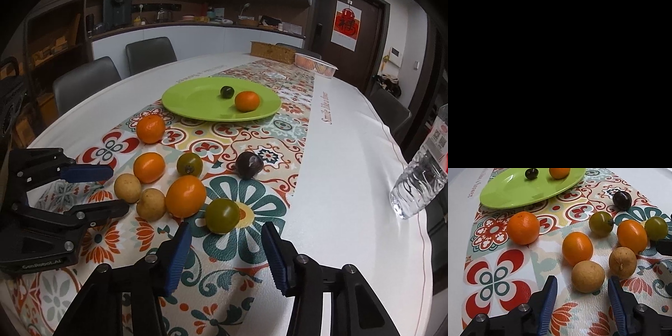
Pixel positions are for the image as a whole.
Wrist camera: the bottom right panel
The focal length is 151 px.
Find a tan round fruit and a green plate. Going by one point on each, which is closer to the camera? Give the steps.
Tan round fruit: at (588, 276), depth ≈ 11.7 cm
Green plate: at (506, 192), depth ≈ 25.8 cm
Compare the depths: 11.7 < 25.8
Closer: tan round fruit
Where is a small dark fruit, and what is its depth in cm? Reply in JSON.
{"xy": [530, 173], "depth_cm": 27.1}
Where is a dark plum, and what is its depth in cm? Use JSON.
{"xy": [622, 200], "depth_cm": 19.2}
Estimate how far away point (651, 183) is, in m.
0.262
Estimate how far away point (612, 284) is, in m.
0.105
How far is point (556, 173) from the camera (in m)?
0.253
